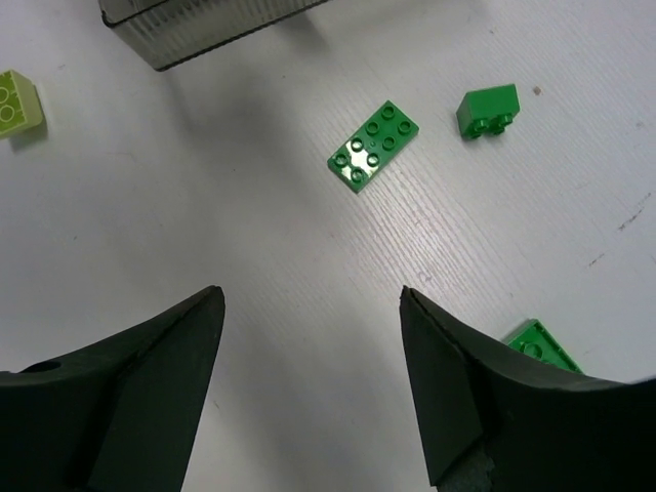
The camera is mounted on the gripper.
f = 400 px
If the camera were level and pointing due south, would the small green brick at 488,111 be toward the west or east?
west

Setting something down next to the flat dark green brick at 374,146 but not between the small green brick at 488,111 and the flat dark green brick at 374,146, which side of the flat dark green brick at 374,146 should it go, right or left?
left

